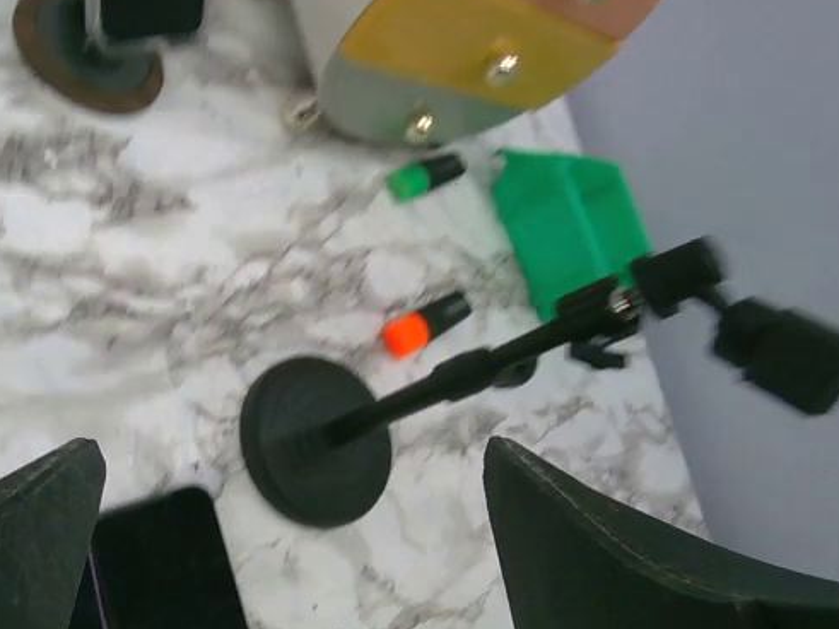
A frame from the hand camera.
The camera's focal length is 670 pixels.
[request] Should the camera pan right to bring the dark phone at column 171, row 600 to the centre of the shot?
a. no
b. yes
[reply] a
[request] In a left-right flipped copy of this image, is the gripper to the left or right of the dark phone?
a. left
b. right
[reply] a
